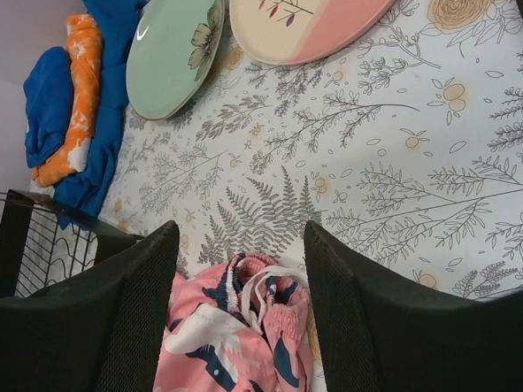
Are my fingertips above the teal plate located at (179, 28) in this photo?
nope

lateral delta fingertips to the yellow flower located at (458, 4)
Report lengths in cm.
right 15.3 centimeters

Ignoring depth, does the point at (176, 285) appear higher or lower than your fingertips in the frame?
lower

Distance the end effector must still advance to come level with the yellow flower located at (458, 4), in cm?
17.2 centimeters

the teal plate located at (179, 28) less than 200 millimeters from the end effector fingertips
nope

